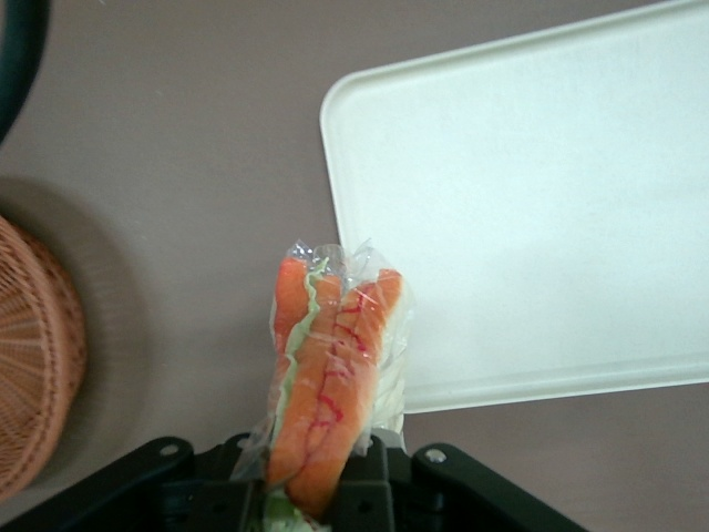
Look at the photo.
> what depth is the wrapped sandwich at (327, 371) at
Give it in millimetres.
117 mm from the camera.
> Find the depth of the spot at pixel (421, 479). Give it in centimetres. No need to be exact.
I'd say 11 cm.
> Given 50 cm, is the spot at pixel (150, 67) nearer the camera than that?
yep
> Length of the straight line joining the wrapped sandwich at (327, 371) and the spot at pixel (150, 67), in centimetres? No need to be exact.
Looks like 35 cm.
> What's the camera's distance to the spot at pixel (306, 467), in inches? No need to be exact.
I'd estimate 4 in.
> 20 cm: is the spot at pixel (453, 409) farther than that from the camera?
yep
